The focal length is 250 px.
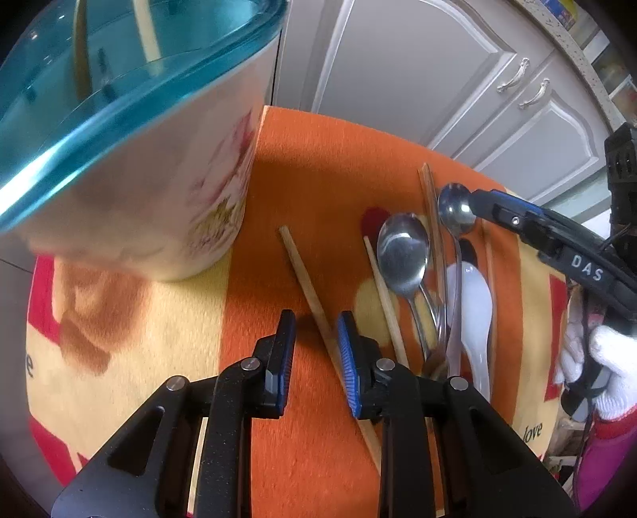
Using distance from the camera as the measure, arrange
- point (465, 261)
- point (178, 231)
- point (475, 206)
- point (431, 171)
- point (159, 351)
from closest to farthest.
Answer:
point (178, 231), point (159, 351), point (475, 206), point (465, 261), point (431, 171)

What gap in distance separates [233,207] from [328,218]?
0.07m

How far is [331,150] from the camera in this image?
0.17 meters

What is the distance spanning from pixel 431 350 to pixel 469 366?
1.54 inches

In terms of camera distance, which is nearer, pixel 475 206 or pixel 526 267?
pixel 475 206

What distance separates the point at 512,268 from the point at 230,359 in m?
0.25

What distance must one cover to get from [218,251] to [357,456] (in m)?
0.15

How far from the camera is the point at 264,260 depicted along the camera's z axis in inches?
5.47

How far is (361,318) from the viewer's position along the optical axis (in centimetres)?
14.1

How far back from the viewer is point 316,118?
0.18 meters

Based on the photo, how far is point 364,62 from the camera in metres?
0.32

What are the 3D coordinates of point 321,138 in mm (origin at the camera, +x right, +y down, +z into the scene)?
(5, -94, 172)

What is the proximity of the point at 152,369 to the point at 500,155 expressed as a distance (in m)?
0.73

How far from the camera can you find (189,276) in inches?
4.92

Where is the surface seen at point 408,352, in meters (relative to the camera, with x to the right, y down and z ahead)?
(0.059, 0.058, 0.140)

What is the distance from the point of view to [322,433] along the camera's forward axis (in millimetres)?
117

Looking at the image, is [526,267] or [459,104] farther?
[459,104]

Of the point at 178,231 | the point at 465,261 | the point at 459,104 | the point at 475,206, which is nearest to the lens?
the point at 178,231

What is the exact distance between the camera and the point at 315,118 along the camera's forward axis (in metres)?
0.18

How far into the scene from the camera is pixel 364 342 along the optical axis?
9.2 centimetres

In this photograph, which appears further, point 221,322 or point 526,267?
point 526,267

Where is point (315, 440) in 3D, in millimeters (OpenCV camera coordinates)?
(0, 104, 115)

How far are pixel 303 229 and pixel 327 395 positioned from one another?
0.10 meters
